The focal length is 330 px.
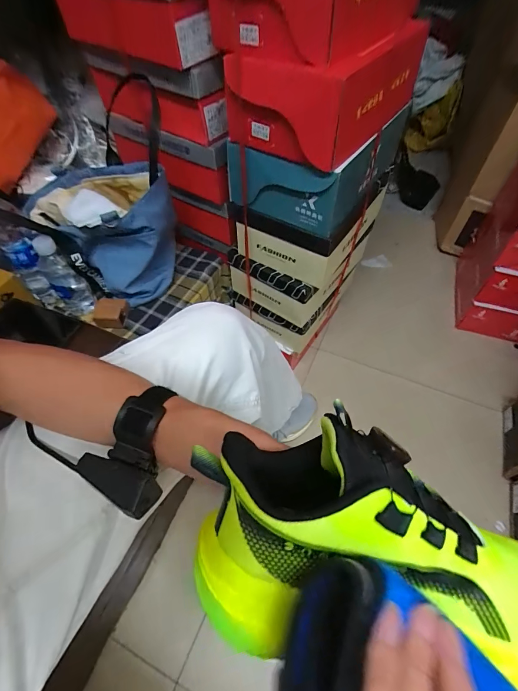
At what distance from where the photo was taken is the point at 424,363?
3.131 ft

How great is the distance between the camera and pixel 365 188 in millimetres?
622

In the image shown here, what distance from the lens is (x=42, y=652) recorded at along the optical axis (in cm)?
28.4

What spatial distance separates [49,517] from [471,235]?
1286 millimetres

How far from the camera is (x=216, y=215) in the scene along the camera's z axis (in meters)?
0.727

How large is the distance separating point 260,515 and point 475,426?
3.061 feet

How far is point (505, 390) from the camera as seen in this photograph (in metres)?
0.886

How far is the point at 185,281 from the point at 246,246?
0.519 ft

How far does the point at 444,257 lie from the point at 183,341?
110.1 cm

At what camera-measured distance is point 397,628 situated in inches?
6.11

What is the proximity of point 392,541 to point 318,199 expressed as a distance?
49.1cm

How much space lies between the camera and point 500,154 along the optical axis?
0.949 m

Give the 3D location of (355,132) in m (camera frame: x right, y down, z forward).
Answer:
(0.138, -0.304, 0.472)

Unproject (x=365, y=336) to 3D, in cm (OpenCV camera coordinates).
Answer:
(33.1, -2.8, 102.5)

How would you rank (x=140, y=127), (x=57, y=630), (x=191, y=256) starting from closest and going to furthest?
(x=57, y=630) < (x=140, y=127) < (x=191, y=256)

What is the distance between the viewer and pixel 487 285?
882mm

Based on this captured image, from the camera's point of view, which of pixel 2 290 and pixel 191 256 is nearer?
pixel 2 290

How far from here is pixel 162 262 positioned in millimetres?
679

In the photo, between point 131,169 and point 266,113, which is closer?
point 266,113

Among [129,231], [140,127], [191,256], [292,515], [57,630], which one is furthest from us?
[191,256]

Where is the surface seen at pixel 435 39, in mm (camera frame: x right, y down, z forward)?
(673, -1168, 1262)
